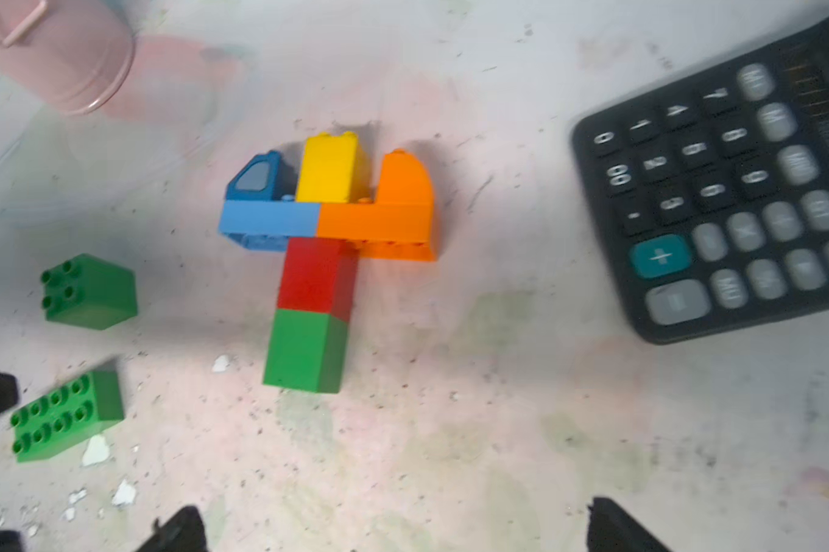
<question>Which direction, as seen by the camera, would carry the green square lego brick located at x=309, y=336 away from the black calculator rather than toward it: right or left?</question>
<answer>left</answer>
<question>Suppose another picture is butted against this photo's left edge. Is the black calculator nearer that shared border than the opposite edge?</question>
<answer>no</answer>
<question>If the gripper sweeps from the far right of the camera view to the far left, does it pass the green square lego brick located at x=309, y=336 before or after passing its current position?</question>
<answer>after</answer>
